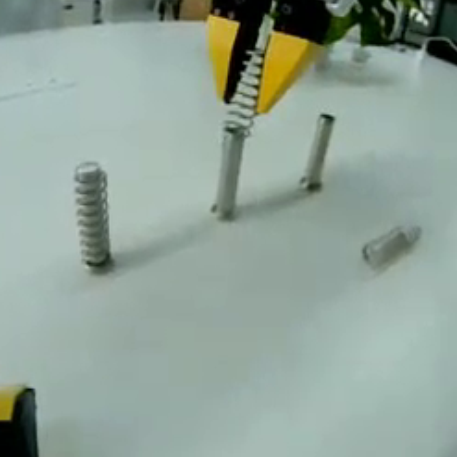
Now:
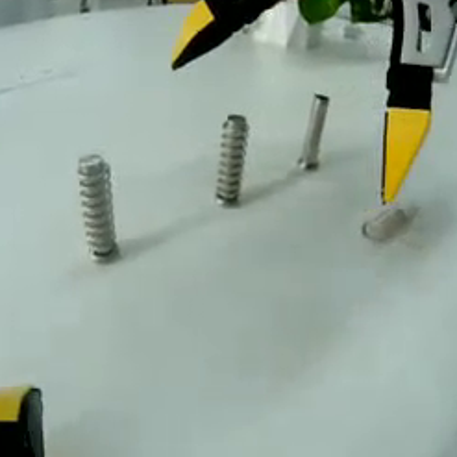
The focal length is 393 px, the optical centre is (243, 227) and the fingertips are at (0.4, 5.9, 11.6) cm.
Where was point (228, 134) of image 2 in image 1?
[226, 147]
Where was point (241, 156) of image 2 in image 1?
[237, 169]
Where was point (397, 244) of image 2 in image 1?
[398, 266]
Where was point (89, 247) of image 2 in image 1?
[83, 256]
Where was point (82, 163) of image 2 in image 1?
[79, 170]
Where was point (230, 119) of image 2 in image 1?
[228, 132]
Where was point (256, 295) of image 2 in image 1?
[251, 311]
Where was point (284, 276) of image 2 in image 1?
[280, 294]
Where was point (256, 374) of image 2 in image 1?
[249, 390]
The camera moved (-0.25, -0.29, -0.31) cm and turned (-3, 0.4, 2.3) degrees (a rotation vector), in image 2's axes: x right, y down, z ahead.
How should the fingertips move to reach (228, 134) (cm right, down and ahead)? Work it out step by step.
In image 1: (226, 147)
Lens distortion: small
Without the rotation = (226, 147) rotated by (3, -0.4, -2.3) degrees = (219, 126)
Parallax in x = 219 - 228 = -9 px, too small to triangulate
Estimated depth ≈ 22.7 cm
Right of the camera = (x - centre x) × depth / focal length = (228 - 243) × 22.7 / 393 = -0.9 cm
Down from the camera = (y - centre y) × depth / focal length = (134 - 227) × 22.7 / 393 = -5.4 cm
Offset = (right, down, depth) - fingertips = (-0.9, -5.4, 22.7) - (0.4, 5.9, 11.6) = (-1.3, -11.3, 11.1) cm
Is that point where the fingertips would close? no
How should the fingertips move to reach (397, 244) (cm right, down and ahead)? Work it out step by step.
In image 1: (398, 266)
Lens distortion: too large to triangulate
Estimated depth ≈ 24.3 cm
Right of the camera ≈ 10.1 cm
Down from the camera ≈ 1.1 cm
Offset = (right, down, depth) - fingertips = (10.1, 1.1, 24.3) - (0.4, 5.9, 11.6) = (9.7, -4.8, 12.7) cm
Is that point where the fingertips would close? no
